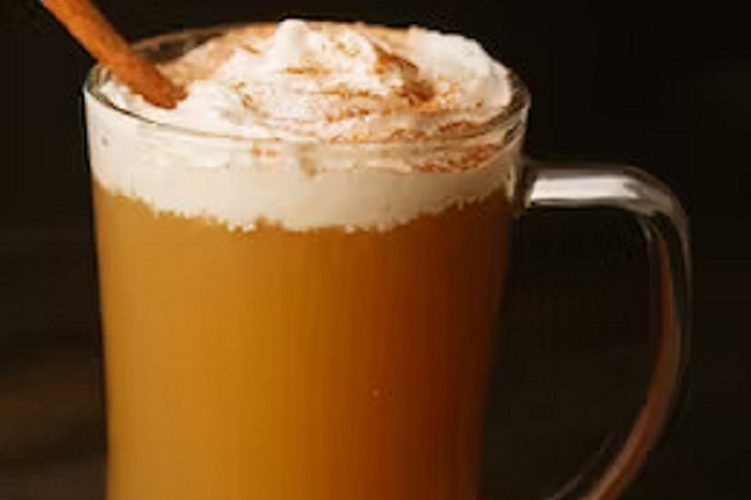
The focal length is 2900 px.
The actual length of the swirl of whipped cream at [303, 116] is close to 3 inches.
